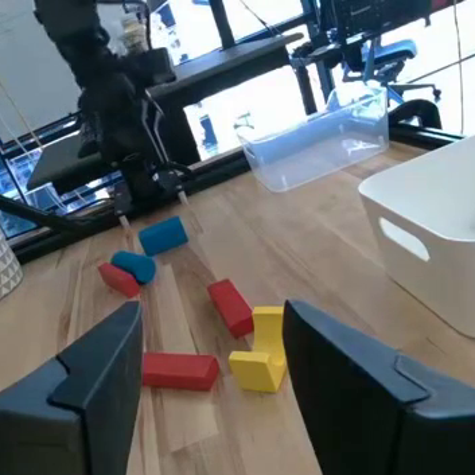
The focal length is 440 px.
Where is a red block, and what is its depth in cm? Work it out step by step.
Position in the image: (172, 370)
Edges: (179, 388), (181, 354)
Apparent span = √((181 - 179)² + (388 - 354)²) = 34 px
Real span ≈ 2.6 cm
Depth = focal length × real span / apparent span = 440 × 2.6 / 34 = 33.6 cm
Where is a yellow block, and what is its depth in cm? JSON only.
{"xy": [259, 365], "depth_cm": 30.1}
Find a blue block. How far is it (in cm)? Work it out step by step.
Position in the image: (163, 236)
Edges: (142, 246), (184, 228)
Apparent span = √((184 - 142)² + (246 - 228)²) = 46 px
Real span ≈ 6.1 cm
Depth = focal length × real span / apparent span = 440 × 6.1 / 46 = 58.3 cm
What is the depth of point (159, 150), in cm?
54.8
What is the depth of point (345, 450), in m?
0.076
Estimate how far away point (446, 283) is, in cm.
27.9
